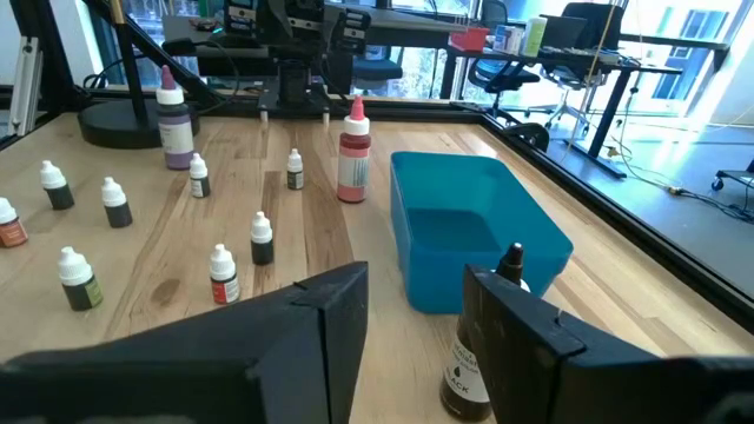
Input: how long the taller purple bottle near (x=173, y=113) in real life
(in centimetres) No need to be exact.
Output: 12
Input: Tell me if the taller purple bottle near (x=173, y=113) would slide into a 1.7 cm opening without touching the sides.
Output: No
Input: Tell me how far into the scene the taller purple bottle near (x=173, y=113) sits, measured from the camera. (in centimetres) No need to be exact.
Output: 44
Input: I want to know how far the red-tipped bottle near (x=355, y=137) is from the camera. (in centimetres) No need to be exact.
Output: 41
